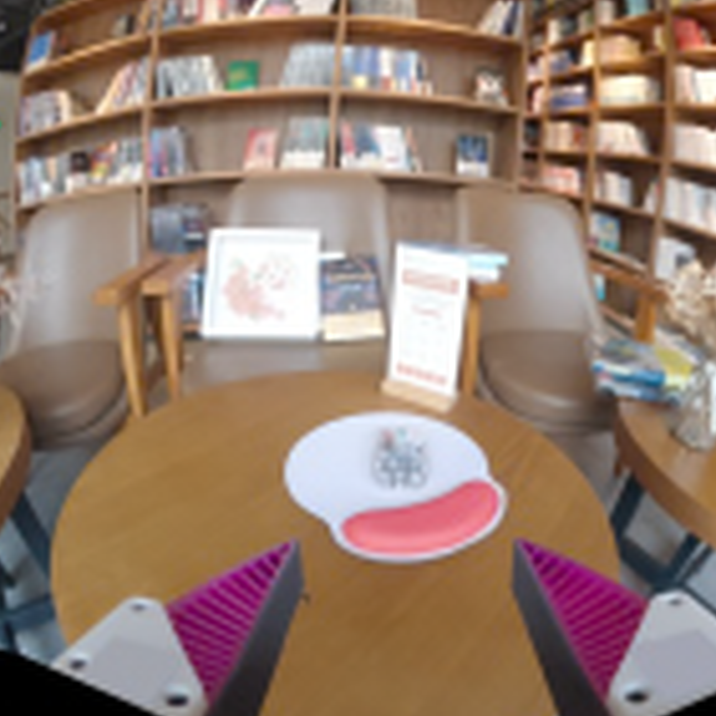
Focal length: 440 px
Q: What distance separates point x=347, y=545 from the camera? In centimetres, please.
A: Maybe 39 cm.
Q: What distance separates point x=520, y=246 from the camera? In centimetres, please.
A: Maybe 126 cm.
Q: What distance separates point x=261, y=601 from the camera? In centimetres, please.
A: Maybe 11 cm.
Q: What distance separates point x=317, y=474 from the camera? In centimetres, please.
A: Maybe 49 cm.
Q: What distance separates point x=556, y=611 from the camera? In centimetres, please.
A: Maybe 10 cm.
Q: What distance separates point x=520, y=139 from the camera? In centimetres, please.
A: Maybe 187 cm.
